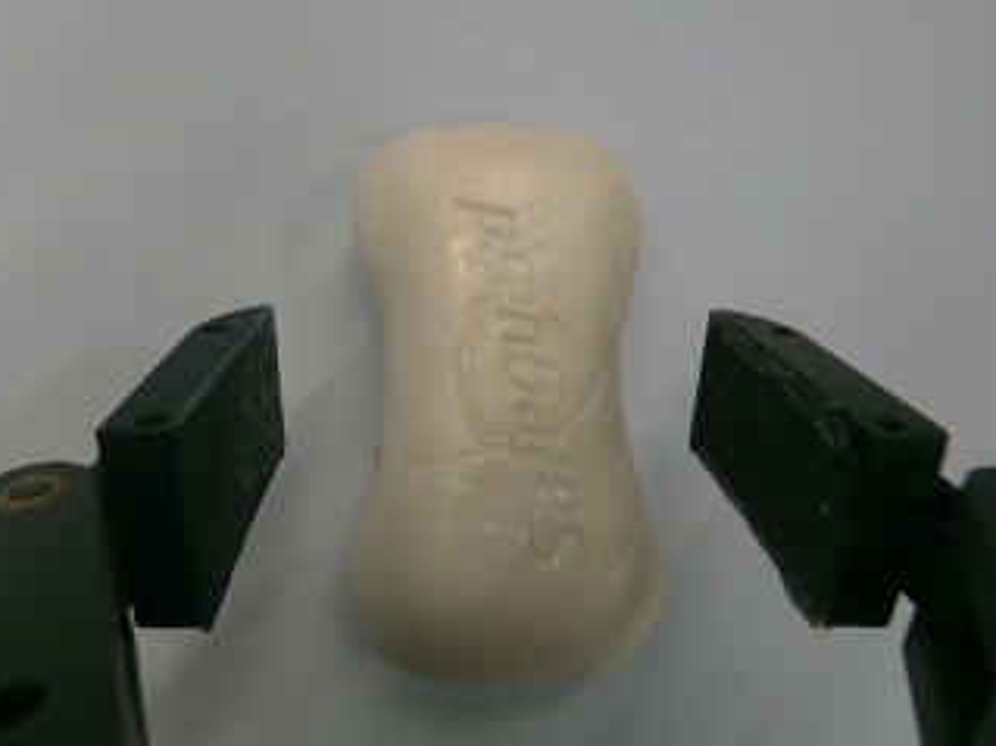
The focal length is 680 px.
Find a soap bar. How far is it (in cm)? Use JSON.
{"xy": [504, 550], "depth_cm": 9.9}
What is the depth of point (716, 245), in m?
0.146
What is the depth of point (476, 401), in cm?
10.2
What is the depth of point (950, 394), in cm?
14.6
